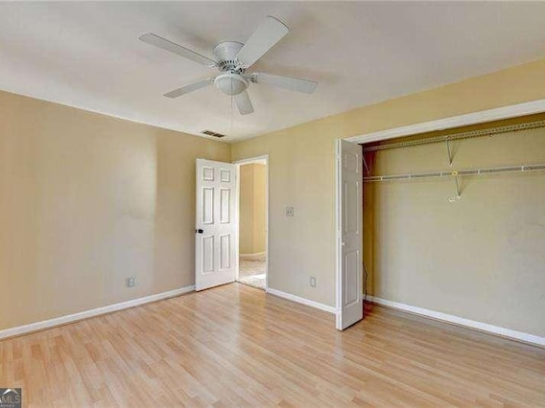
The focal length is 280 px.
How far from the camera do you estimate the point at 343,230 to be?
3.04 metres

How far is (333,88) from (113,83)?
6.87 ft

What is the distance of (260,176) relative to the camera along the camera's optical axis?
763 centimetres

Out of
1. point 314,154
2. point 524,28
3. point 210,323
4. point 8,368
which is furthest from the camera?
point 314,154

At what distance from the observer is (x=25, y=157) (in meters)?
2.89

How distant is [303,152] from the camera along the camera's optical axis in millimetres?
3903

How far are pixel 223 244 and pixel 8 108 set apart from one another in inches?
122

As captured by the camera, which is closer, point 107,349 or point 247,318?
point 107,349

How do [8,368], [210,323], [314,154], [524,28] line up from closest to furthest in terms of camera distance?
[524,28] → [8,368] → [210,323] → [314,154]

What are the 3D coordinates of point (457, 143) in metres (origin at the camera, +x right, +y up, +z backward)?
(2.06, 0.68, -3.17)

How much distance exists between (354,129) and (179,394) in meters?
3.09

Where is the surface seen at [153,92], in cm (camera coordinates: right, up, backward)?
(-120, 112, -281)

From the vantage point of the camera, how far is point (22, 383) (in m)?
2.08

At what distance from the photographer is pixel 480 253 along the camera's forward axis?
3.01m

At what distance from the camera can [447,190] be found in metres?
3.24

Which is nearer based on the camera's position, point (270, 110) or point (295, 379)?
point (295, 379)

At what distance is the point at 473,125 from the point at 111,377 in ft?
13.7

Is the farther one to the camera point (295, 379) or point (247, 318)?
point (247, 318)

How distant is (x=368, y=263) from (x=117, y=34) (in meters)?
3.65

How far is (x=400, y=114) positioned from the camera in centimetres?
297

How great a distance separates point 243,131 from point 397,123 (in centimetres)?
222

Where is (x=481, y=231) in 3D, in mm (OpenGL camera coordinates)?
(2214, -290, -3012)

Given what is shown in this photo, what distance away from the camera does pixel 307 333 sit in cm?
295
